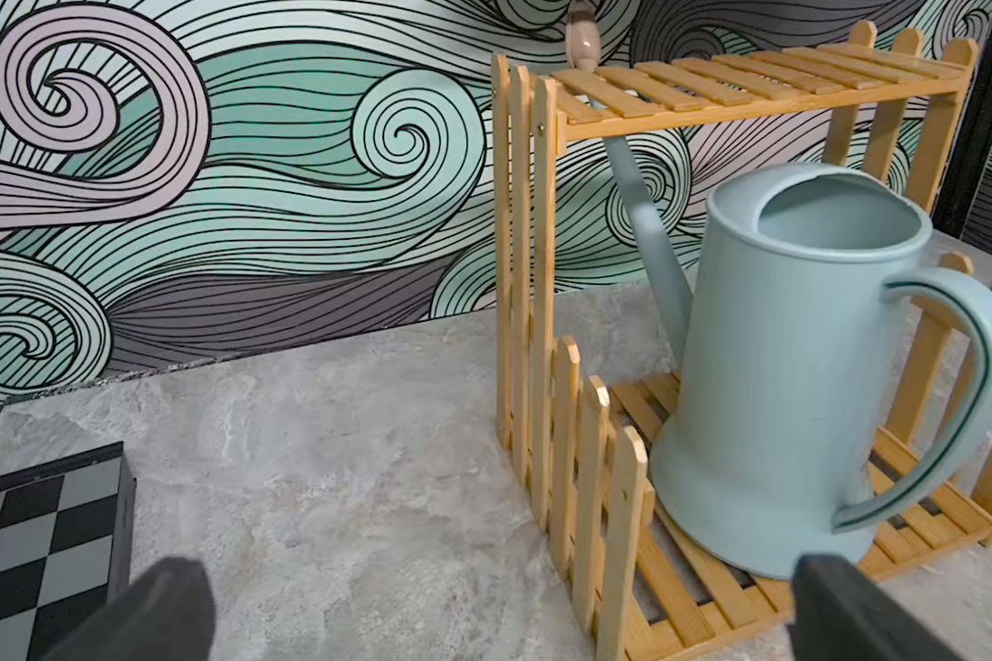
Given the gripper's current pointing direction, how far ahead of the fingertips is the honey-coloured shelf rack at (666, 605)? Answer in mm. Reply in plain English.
The forward distance from the fingertips along the approach axis to the honey-coloured shelf rack at (666, 605) is 170 millimeters.
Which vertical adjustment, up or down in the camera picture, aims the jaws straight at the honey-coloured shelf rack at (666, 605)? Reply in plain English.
The gripper, to aim squarely at the honey-coloured shelf rack at (666, 605), must move in the image down.
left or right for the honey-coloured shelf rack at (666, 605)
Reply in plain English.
Relative to the gripper, the honey-coloured shelf rack at (666, 605) is on the right.
